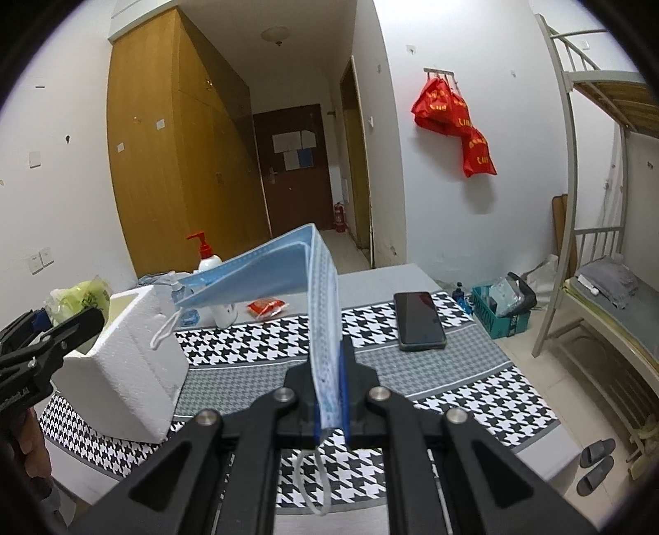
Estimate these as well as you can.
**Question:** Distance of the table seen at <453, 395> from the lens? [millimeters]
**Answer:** Somewhere near 273 millimeters.

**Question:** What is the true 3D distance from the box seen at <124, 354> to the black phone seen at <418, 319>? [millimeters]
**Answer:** About 443 millimeters apart.

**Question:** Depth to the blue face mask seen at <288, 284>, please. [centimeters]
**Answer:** Somewhere near 13.5 centimeters.

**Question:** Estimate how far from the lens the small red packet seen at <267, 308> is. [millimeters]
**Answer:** The camera is 491 millimeters from the small red packet seen at <267, 308>.

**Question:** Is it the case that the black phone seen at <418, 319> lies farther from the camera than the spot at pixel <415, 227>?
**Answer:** no

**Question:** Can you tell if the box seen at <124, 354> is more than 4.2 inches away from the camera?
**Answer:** yes

